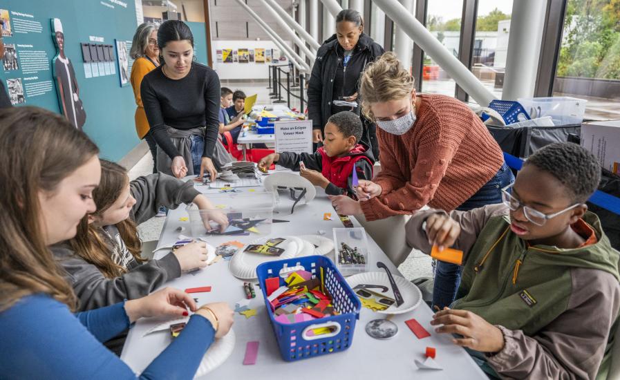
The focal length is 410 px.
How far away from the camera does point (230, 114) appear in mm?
5617

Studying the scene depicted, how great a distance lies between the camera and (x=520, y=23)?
7.59 feet

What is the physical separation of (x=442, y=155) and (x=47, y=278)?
4.03 feet

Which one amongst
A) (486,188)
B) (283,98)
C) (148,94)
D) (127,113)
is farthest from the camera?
(283,98)

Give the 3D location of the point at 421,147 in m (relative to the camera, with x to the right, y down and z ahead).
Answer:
(0.41, -0.16, 1.53)

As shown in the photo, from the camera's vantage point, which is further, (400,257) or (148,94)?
(148,94)

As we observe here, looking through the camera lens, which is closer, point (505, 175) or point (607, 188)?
point (607, 188)

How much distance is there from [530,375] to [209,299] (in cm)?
81

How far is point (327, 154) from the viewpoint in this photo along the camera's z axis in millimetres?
2406

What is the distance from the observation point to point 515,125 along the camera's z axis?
2150mm

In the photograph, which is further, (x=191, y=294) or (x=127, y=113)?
(x=127, y=113)

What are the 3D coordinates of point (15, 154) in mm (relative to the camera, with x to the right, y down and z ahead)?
(-504, -61, 709)

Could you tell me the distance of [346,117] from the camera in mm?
2309

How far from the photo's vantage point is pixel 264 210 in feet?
5.24

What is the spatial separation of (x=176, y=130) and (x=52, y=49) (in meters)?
1.86

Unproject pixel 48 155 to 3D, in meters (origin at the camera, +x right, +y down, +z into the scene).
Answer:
(-0.47, -0.06, 0.75)

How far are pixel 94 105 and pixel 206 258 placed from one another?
155 inches

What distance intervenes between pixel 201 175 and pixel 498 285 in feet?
5.53

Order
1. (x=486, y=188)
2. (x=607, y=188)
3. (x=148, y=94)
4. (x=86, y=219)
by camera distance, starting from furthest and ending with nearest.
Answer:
(x=148, y=94)
(x=486, y=188)
(x=607, y=188)
(x=86, y=219)

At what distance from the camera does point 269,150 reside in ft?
11.1

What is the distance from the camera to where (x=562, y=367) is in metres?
0.92

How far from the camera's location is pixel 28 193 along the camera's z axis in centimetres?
72

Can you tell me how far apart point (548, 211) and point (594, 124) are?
79 centimetres
